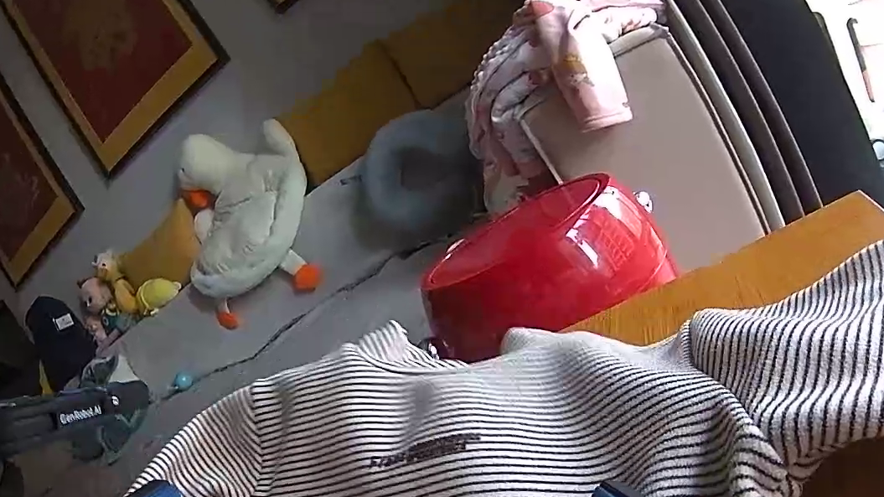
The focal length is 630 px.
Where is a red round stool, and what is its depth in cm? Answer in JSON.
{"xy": [577, 249], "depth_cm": 52.3}
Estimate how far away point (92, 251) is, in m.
2.274
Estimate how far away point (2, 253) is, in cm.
248.1
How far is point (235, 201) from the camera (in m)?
1.794
